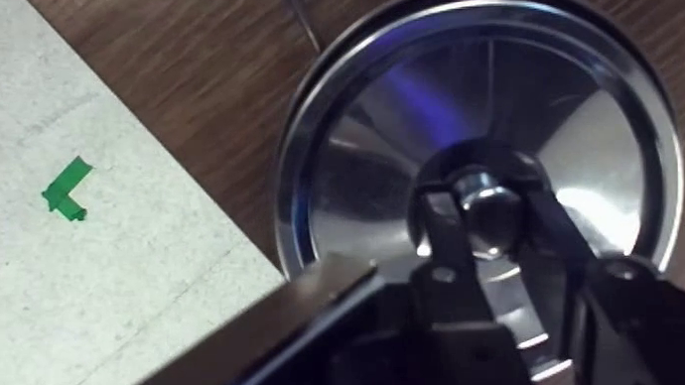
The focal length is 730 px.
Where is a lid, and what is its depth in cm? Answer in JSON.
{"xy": [483, 61], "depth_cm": 17.5}
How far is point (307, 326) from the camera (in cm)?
10.9
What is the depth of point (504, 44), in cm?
17.4
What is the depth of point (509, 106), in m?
0.179
